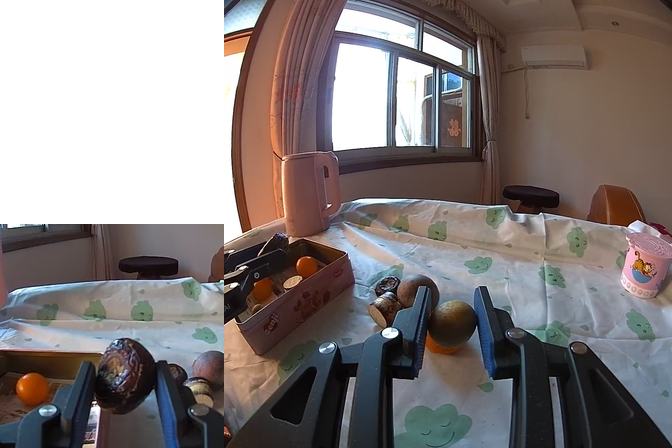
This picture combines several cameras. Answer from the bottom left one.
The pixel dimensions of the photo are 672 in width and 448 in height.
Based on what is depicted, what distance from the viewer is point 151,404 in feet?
0.793

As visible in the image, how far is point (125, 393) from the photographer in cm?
10.5

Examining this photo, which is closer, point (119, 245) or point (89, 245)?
point (89, 245)

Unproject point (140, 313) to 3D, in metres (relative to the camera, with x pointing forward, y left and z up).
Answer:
(0.442, -0.057, 0.044)

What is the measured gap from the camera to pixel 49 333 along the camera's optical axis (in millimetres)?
393

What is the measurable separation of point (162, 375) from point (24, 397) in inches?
7.10

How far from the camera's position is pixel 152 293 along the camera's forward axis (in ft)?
1.497

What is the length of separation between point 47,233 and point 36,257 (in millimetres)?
283

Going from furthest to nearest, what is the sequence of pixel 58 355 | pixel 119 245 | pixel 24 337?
1. pixel 119 245
2. pixel 24 337
3. pixel 58 355

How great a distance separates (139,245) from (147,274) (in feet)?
1.920

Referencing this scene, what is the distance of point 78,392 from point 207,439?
0.178 feet

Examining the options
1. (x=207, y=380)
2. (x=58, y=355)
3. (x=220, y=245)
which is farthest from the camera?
(x=220, y=245)

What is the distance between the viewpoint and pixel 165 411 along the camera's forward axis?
0.290 ft

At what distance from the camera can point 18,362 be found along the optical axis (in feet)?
0.919

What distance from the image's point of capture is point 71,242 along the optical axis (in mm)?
1955

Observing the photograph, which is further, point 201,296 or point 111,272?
point 111,272

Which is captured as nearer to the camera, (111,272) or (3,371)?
(3,371)

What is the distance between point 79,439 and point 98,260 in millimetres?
2405

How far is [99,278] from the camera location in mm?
2419

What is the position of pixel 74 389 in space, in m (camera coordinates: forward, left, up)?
(0.095, 0.016, -0.023)

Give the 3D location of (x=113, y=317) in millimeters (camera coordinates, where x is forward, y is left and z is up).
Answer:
(445, -2, 37)

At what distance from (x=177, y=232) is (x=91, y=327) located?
7.496 ft

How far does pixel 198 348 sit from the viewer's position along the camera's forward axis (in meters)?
0.343
